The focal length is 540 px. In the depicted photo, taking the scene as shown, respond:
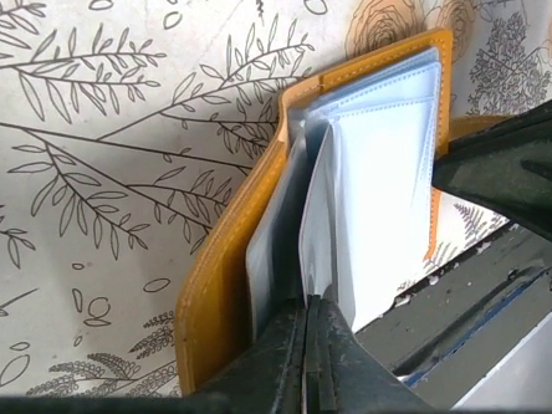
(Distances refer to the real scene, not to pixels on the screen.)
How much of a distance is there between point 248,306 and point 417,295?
14.6 cm

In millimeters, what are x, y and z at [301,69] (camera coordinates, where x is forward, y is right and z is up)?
(158, 8, 40)

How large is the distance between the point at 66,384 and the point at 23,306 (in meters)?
0.028

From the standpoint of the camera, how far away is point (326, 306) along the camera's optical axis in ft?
0.425

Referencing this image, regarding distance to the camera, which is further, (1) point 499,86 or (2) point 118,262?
(1) point 499,86

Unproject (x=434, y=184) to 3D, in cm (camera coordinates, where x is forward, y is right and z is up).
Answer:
(20.9, 6.3, 0.9)

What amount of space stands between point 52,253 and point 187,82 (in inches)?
2.02

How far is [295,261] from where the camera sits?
0.146m

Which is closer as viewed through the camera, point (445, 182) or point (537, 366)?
point (445, 182)

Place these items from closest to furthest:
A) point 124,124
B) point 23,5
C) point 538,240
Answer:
point 23,5, point 124,124, point 538,240

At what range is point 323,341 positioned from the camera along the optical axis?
0.340 ft

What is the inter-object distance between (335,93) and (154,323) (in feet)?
0.278

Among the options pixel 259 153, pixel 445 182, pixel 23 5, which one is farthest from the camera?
pixel 445 182

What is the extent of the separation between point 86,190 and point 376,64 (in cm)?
9.7

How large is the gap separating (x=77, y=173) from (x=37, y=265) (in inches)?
0.90

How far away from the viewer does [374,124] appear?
0.172 metres

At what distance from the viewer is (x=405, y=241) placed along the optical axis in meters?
0.206

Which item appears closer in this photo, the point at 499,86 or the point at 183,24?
the point at 183,24

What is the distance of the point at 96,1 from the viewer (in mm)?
115

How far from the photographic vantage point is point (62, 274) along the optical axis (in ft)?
0.425

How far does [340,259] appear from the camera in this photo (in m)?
0.174

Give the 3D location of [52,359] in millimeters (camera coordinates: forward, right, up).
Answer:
(135, -55, -38)

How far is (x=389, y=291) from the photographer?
0.211 m
